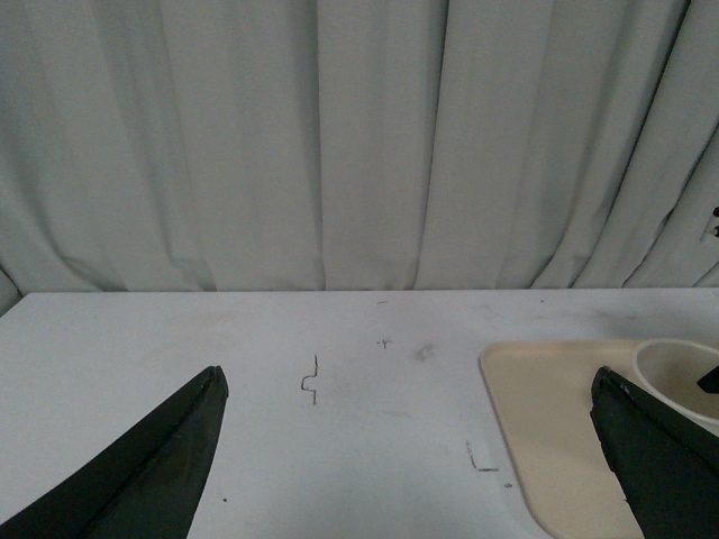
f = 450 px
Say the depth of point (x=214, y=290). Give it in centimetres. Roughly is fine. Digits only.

60

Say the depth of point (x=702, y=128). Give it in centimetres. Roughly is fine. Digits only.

45

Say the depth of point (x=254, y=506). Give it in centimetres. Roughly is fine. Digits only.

34

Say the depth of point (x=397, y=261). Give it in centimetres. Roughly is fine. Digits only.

56

